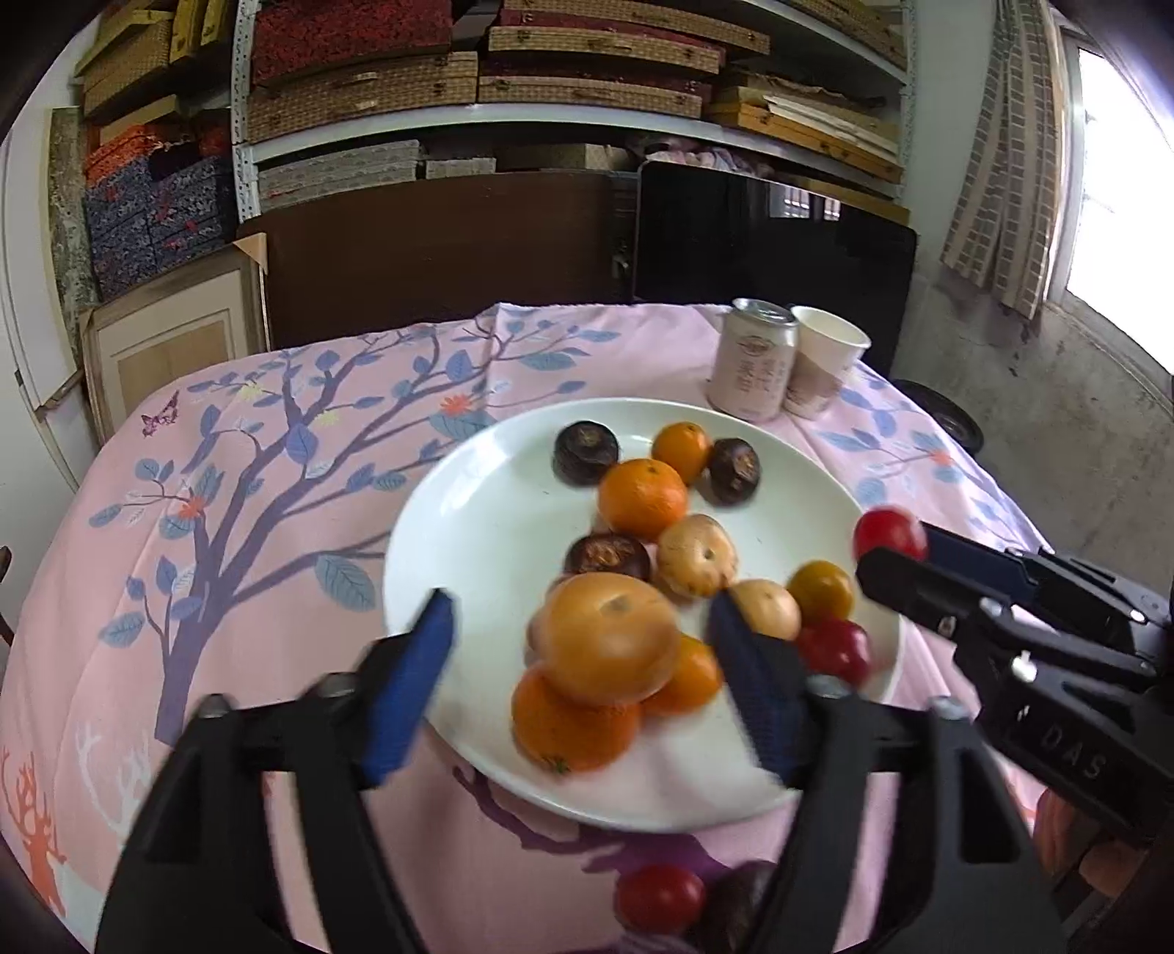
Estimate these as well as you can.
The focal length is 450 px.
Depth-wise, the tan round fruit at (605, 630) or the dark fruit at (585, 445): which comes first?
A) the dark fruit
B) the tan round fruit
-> B)
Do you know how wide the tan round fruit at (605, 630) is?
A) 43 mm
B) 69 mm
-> A)
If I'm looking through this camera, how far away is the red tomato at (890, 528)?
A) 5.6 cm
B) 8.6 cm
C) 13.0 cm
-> C)
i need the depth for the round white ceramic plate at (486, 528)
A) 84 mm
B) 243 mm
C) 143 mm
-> B)
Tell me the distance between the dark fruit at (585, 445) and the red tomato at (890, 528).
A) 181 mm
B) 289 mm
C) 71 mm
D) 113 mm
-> A)
